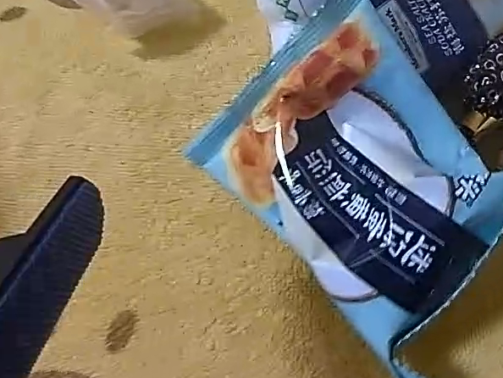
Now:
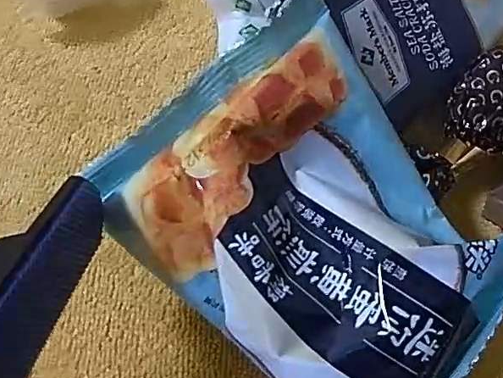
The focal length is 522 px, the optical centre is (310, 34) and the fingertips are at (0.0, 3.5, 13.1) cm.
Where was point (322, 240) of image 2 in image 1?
[354, 174]
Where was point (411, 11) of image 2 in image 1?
[426, 9]
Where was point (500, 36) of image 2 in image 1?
out of view
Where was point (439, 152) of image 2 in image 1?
[460, 121]
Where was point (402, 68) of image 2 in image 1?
[422, 54]
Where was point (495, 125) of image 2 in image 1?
out of view
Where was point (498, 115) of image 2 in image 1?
out of view
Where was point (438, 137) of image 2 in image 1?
[459, 109]
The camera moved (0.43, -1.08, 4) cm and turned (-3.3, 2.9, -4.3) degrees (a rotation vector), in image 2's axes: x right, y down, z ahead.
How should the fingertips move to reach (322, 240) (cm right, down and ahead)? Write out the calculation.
Same point in image 1: (354, 174)
Lens distortion: significant, but it mostly cancels in the depth
Corrected for the turn = (354, 174) rotated by (3.3, -2.9, 4.3) degrees = (318, 144)
Disparity in y = 144 - 240 = -96 px
Pixels from centre = 144 - 34 = 110 px
Depth = (focal length * move down - pixels from centre * move ahead) / disparity = (522 * (-1.08) - 110 * 4) / (-96) = (-563.76 - 440) / (-96) = -1003.76 / (-96) = 10.5 cm
Right of the camera ≈ 0.3 cm
Down from the camera ≈ 4.4 cm
Offset = (right, down, depth) - fingertips = (0.3, 4.4, 10.5) - (0.0, 3.5, 13.1) = (0.3, 0.9, -2.6) cm
Between the fingers? maybe
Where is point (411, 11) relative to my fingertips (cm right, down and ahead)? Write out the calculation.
Same point in image 1: (426, 9)
Lens distortion: small
Corrected for the turn = (426, 9) rotated by (3.3, -2.9, 4.3) degrees = (402, -13)
Disparity in y = -13 - 11 = -24 px
Pixels from centre = -13 - 34 = -47 px
Depth = (focal length * move down - pixels from centre * move ahead) / disparity = (522 * (-1.08) - (-47) * 4) / (-24) = (-563.76 - (-188)) / (-24) = -375.76 / (-24) = 15.7 cm
Right of the camera = (x - centre x) * depth / focal length = (411 - 310) * 15.7 / 522 = 3.0 cm
Down from the camera = (y - centre y) * depth / focal length = (11 - 34) * 15.7 / 522 = -0.7 cm
Offset = (right, down, depth) - fingertips = (3.0, -0.7, 15.7) - (0.0, 3.5, 13.1) = (3.0, -4.2, 2.6) cm
Between the fingers? no
